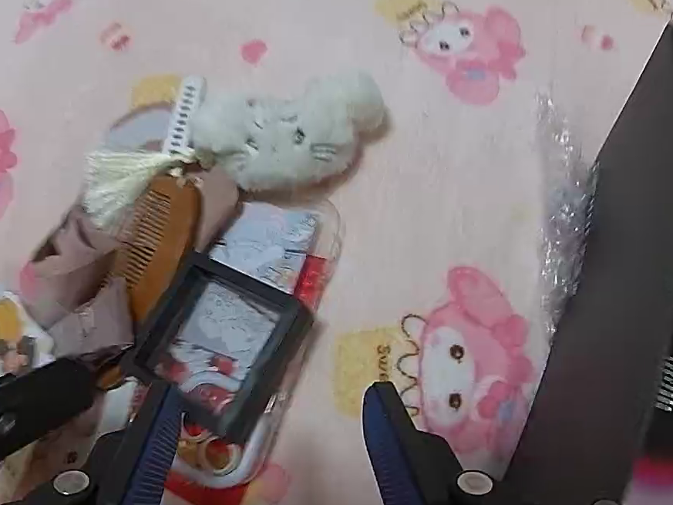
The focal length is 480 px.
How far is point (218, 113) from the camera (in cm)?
23.9
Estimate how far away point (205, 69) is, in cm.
28.1
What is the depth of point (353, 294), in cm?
22.0
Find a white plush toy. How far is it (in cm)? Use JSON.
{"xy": [268, 143], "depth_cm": 22.5}
